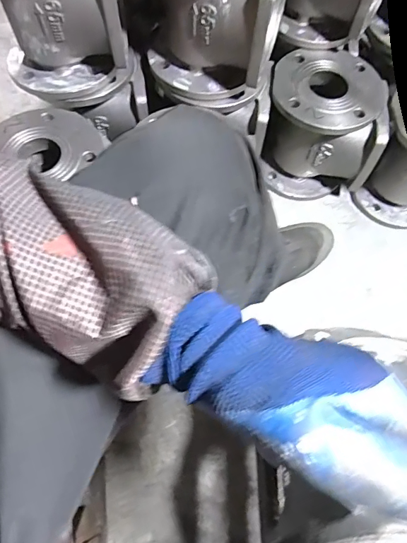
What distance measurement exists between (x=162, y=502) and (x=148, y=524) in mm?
33

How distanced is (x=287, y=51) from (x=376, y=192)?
30.3 cm

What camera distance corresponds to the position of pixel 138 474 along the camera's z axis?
2.011 ft

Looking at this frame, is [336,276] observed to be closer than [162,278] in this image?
No

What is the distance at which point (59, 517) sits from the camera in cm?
30.6

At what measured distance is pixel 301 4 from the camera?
671 mm

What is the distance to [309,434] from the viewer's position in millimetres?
166

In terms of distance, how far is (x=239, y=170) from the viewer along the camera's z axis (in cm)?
29.2

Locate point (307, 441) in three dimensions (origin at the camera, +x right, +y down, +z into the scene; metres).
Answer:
(0.041, 0.067, 0.166)

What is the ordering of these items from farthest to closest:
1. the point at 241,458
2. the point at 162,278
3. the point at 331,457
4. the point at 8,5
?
the point at 241,458, the point at 8,5, the point at 162,278, the point at 331,457

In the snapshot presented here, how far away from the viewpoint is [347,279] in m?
0.743

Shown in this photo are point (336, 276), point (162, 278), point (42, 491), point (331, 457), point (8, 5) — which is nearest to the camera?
point (331, 457)

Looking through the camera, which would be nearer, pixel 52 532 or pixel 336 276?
pixel 52 532

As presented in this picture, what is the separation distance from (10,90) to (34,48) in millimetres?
364

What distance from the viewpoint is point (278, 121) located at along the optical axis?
673 mm

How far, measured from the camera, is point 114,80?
64.7cm

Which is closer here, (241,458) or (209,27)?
(209,27)

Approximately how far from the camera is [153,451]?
24.47 inches

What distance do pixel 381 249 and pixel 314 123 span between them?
281 millimetres

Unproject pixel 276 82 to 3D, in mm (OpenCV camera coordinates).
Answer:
(117, -303, 670)

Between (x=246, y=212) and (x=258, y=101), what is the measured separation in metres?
0.428

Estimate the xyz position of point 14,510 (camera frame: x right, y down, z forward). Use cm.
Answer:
(-12.7, 16.0, 28.0)

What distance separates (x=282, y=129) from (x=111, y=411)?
54.9 cm
